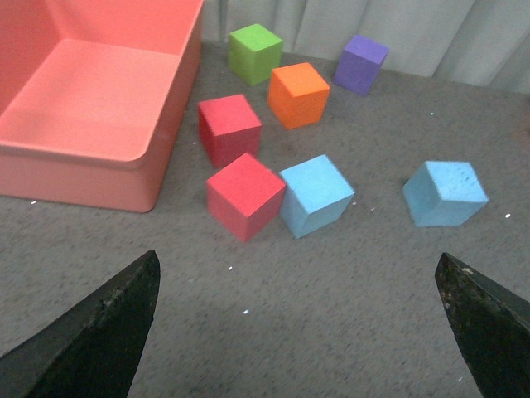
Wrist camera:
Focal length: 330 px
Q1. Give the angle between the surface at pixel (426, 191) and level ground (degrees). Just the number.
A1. 89

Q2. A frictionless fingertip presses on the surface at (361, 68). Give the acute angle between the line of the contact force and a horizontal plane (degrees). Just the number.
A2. 2

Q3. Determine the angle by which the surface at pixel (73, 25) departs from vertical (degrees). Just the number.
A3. 2

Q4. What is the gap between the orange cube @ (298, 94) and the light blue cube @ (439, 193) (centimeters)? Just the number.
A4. 15.3

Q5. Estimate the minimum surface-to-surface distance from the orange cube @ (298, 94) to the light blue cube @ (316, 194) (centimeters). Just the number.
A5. 10.4

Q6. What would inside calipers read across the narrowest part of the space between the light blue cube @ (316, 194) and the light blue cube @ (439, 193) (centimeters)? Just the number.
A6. 9.9

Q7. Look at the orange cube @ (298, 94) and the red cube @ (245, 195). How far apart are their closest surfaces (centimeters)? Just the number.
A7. 12.4

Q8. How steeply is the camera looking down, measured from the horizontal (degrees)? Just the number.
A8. 53

